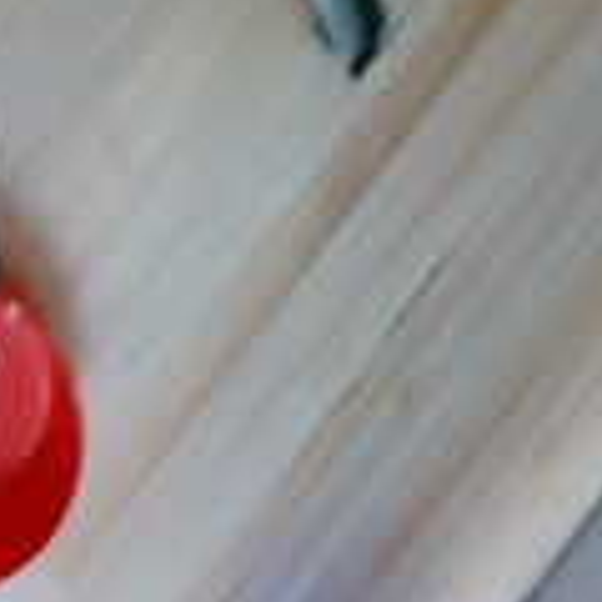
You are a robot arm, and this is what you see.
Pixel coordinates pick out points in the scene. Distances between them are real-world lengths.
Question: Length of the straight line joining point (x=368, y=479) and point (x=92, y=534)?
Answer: 19.4 cm

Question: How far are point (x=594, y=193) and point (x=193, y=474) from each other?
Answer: 32.6 cm

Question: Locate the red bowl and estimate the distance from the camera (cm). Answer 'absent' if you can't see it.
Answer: (x=17, y=443), 34.8 cm

